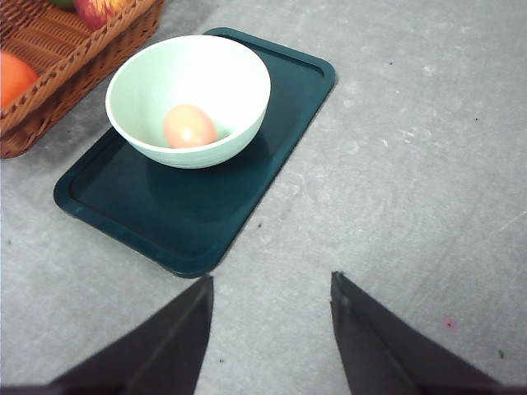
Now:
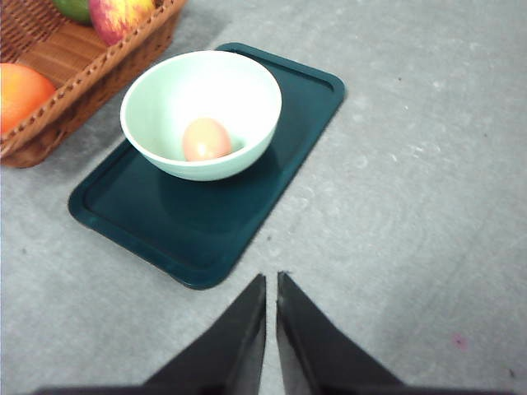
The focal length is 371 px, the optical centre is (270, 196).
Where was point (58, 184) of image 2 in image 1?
[44, 174]
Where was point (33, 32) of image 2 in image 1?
[14, 18]
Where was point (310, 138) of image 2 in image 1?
[300, 124]
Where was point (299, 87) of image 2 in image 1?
[288, 72]
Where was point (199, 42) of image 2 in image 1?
[186, 27]
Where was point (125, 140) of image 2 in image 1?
[111, 127]
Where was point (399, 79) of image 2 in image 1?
[390, 63]
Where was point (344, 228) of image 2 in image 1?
[335, 214]
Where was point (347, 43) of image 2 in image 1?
[337, 27]
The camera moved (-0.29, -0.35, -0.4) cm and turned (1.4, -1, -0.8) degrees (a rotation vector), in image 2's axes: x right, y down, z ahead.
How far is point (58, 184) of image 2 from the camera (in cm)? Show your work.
In image 1: (44, 174)
Lens distortion: small
Without the rotation = (44, 174) rotated by (-1.4, 1, 0.8) degrees = (53, 180)
Disparity in x = 53 - 58 = -5 px, too small to triangulate
Depth ≈ 34.8 cm
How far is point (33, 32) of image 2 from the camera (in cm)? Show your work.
In image 1: (14, 18)
Lens distortion: small
Without the rotation = (14, 18) rotated by (-1.4, 1, 0.8) degrees = (29, 28)
Disparity in x = 29 - 33 = -4 px, too small to triangulate
Depth ≈ 44.5 cm
